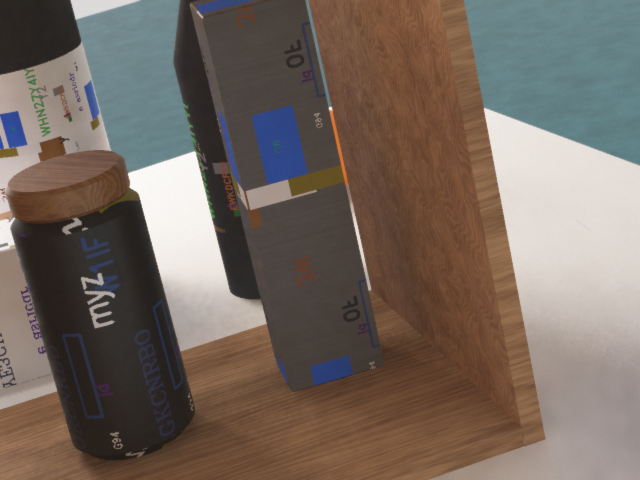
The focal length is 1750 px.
Work out how far pixel (243, 373) is from the box at (289, 187). (Unit: centimeters) Round it.
Answer:
Roughly 11 cm.
Estimate the camera's range to the box at (289, 187). (Unit: centimeters) Round it.
Answer:
Roughly 81 cm.
Guess how far the jar at (100, 304) is from the lens. (Unit: centimeters) Round it.
Answer:
Roughly 78 cm.
Distance of the jar at (100, 304) relative to pixel (244, 21), in centimeters? Round it.
Answer:
Roughly 14 cm.
